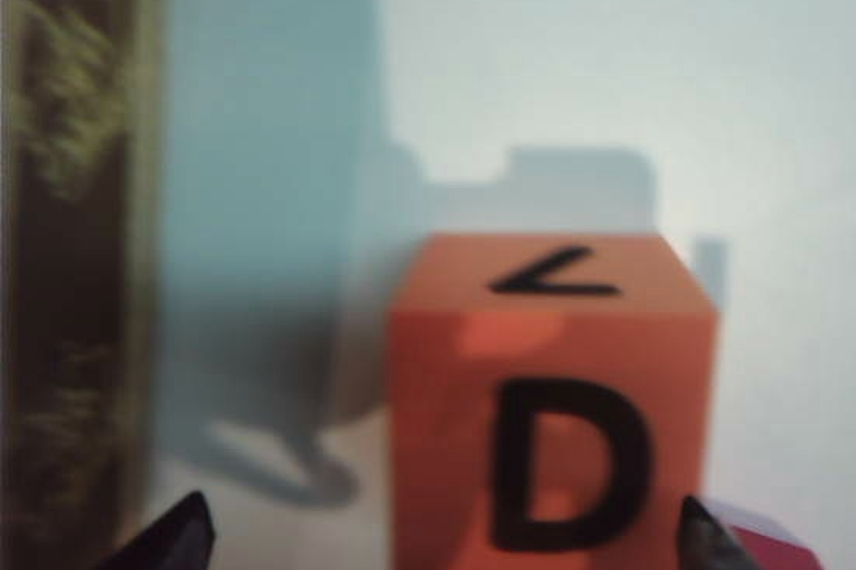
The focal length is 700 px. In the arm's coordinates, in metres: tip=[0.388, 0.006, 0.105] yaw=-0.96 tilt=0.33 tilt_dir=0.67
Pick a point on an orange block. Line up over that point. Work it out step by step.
Orange block: at (552, 410)
Where the gripper would land: (453, 461)
Error right in the picture: about 0.016 m
Error up in the picture: about 0.009 m
Picture right, in the arm's axes = (cos(yaw), sin(yaw)) = (cos(-0.96), sin(-0.96)) = (0.574, -0.819)
Picture up, in the arm's axes = (-sin(yaw), cos(yaw)) = (0.819, 0.574)
Move = error right * picture right + error up * picture up = 0.016 * (0.574, -0.819) + 0.009 * (0.819, 0.574) = (0.017, -0.008) m
Target = tip + move = (0.388, 0.006) + (0.017, -0.008) = (0.405, -0.002) m
Distance to move = sqrt(0.017^2 + (-0.008)^2) = 0.019 m
Lined up to begin with (within 0.02 m)? 0.019 < 0.02, so yes
